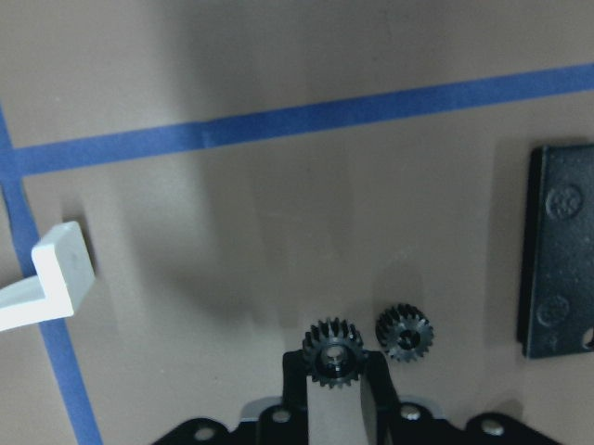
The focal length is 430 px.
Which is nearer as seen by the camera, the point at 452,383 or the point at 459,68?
the point at 459,68

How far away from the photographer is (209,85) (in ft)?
0.496

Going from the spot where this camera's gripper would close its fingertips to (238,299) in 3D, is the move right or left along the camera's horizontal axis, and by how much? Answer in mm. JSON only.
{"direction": "left", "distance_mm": 37}

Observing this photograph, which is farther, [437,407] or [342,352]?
[437,407]

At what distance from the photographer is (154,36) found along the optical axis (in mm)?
146

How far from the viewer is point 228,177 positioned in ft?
0.524

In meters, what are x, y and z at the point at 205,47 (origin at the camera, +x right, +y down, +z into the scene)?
(-0.032, -0.061, 0.148)

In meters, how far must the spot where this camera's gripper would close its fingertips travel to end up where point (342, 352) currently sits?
0.015

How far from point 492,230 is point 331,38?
0.098m

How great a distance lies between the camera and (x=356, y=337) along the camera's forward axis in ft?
0.487

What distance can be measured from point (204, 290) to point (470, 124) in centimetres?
12.1

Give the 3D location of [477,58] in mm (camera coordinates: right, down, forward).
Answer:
(66, -61, 159)

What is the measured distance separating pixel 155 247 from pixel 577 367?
0.633 feet

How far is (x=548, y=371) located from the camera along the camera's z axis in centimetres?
19.4

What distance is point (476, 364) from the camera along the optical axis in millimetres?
190

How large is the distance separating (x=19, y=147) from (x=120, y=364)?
0.295 ft

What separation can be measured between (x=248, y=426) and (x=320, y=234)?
8.0 cm

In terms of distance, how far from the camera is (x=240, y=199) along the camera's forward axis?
0.162 m

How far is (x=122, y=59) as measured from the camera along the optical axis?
0.481 ft

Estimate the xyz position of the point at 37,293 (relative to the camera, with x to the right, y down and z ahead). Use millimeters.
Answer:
(-87, 23, 142)

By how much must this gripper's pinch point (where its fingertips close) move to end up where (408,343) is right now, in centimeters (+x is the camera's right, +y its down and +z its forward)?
(3.2, -0.9, 1.3)

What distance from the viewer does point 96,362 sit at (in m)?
0.171

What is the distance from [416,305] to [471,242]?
0.113ft

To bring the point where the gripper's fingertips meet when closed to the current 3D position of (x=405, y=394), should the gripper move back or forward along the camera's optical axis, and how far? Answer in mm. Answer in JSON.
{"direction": "forward", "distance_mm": 30}

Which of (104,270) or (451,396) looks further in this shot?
(451,396)
